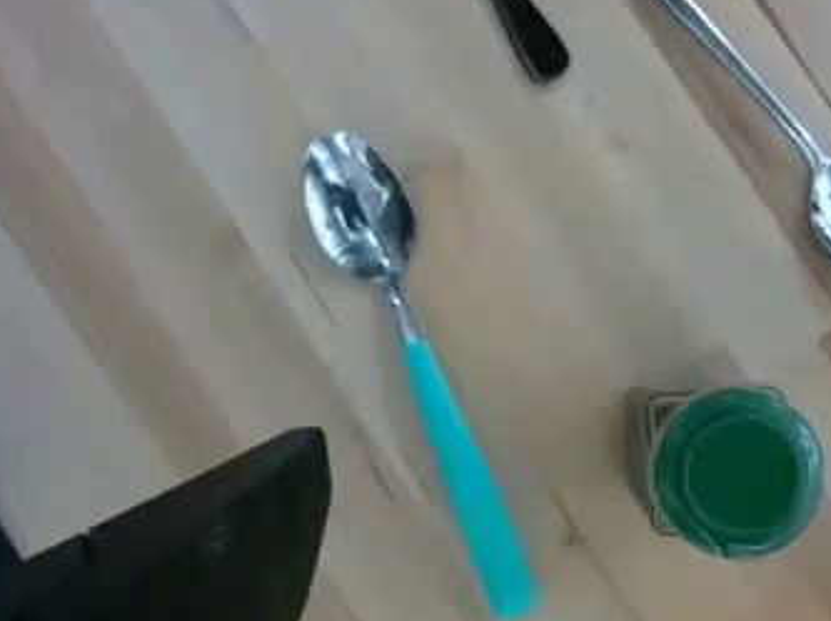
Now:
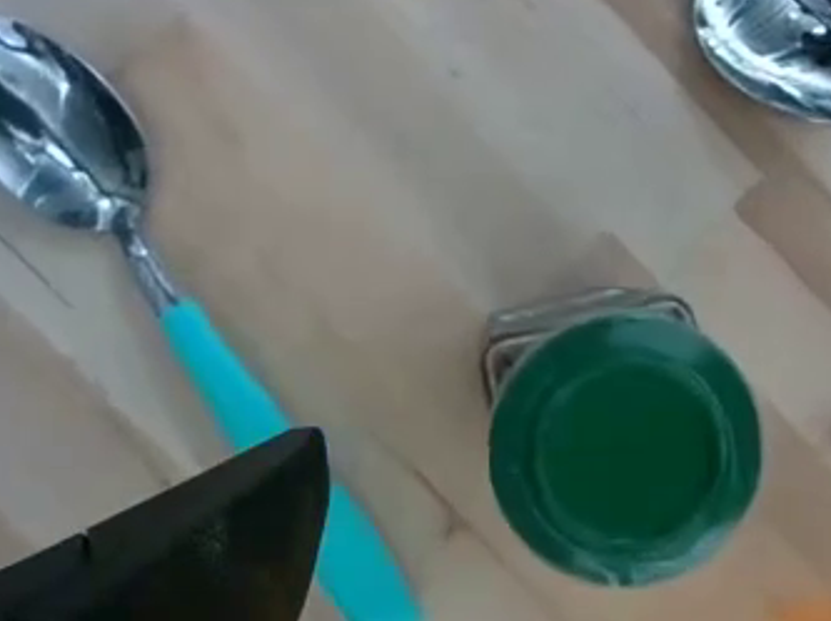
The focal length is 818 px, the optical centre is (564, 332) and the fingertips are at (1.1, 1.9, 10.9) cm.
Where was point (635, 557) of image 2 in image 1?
[734, 539]
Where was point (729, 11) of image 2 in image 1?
out of view
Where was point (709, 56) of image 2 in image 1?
[818, 233]
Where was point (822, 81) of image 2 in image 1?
out of view
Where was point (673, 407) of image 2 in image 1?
[773, 449]
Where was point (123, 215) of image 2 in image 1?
[394, 275]
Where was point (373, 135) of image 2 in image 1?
[569, 248]
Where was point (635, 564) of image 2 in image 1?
[732, 544]
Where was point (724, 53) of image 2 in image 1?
[830, 233]
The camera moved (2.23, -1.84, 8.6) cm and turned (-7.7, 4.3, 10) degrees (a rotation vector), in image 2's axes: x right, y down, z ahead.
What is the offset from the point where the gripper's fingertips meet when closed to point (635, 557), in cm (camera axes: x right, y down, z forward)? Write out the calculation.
Match in image 1: (734, 539)
Lens distortion: small
Corrected for the turn = (734, 539) rotated by (7.7, -4.3, -10) degrees = (691, 398)
Parallax in y = 398 − 557 = -159 px
Pixels from centre = 398 − 332 = 66 px
Depth = (focal length × move down − pixels from centre × move ahead) ÷ parallax = (818 × (-1.84) − 66 × 8.6) ÷ (-159) = (-1505.12 − 567.6) ÷ (-159) = -2072.72 ÷ (-159) = 13.0 cm
Right of the camera = (x − centre x) × depth ÷ focal length = (635 − 564) × 13.0 ÷ 818 = 1.1 cm
Down from the camera = (y − centre y) × depth ÷ focal length = (557 − 332) × 13.0 ÷ 818 = 3.6 cm
Offset = (right, down, depth) − fingertips = (1.1, 3.6, 13.0) − (1.1, 1.9, 10.9) = (0.0, 1.7, 2.1) cm
Between the fingers? no
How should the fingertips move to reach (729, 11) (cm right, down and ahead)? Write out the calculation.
Match in image 1: out of view, so can't triangulate
Depth ≈ 21.6 cm
Right of the camera = (x − centre x) × depth ÷ focal length = (729 − 564) × 21.6 ÷ 818 = 4.4 cm
Down from the camera = (y − centre y) × depth ÷ focal length = (11 − 332) × 21.6 ÷ 818 = -8.5 cm
Offset = (right, down, depth) − fingertips = (4.4, -8.5, 21.6) − (1.1, 1.9, 10.9) = (3.3, -10.4, 10.7) cm
Between the fingers? no
